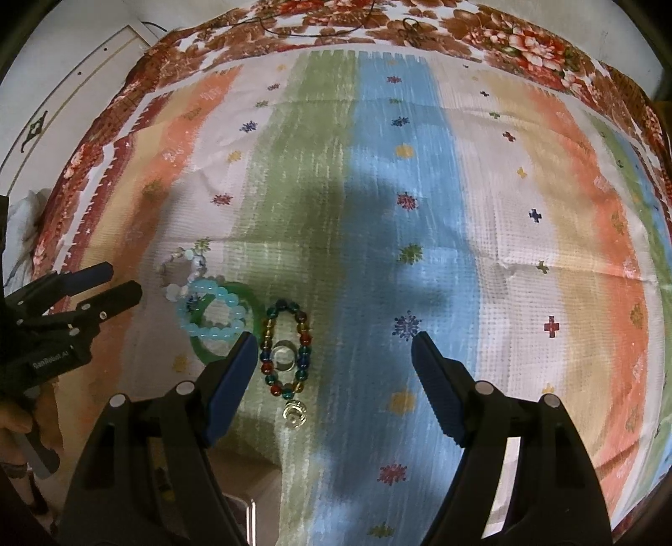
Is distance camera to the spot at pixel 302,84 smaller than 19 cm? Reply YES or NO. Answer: NO
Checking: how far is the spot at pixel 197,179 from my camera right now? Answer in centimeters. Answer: ~26.6 cm
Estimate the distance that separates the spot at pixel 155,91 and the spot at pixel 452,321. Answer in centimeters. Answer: ~76.8 cm
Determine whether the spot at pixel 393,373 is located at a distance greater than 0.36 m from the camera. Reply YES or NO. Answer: NO
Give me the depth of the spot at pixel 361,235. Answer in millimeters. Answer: ~218 mm
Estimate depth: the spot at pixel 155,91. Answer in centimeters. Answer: ~40.5 cm
